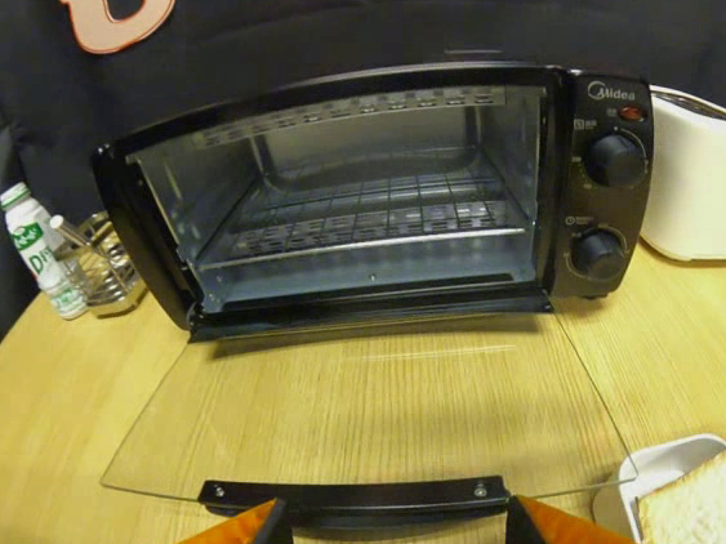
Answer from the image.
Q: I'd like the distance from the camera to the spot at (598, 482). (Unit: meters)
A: 0.174
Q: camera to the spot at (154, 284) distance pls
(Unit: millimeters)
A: 289
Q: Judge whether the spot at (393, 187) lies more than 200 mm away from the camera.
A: yes
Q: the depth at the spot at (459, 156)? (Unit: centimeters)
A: 44.8
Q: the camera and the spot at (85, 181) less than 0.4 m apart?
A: no
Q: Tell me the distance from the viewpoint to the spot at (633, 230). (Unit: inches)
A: 9.4
